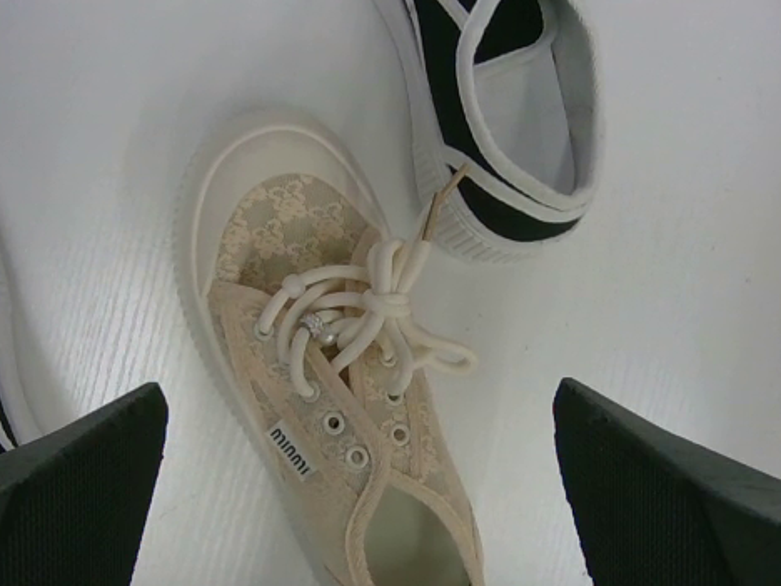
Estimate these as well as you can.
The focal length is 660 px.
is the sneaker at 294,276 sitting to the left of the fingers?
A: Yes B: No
A
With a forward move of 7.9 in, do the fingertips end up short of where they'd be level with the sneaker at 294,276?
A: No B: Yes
A
